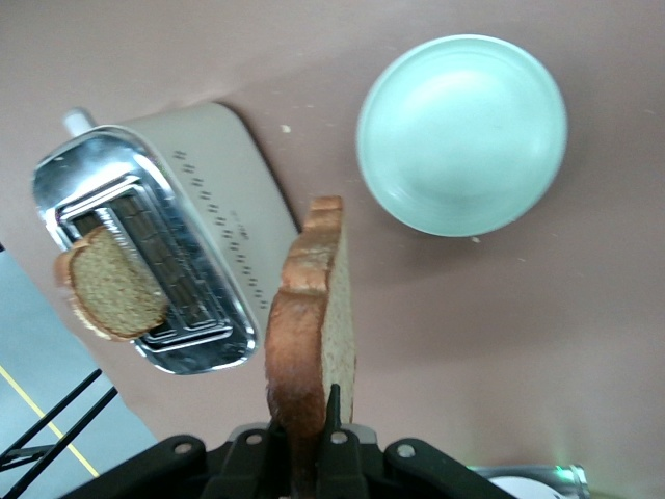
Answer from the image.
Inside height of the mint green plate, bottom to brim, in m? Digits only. 0.015
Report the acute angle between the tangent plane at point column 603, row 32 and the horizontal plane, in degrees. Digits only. 0
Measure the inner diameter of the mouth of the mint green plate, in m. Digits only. 0.187
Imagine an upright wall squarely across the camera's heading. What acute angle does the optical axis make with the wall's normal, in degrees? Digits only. 59
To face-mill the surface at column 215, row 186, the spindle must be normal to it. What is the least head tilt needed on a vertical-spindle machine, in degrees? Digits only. 89
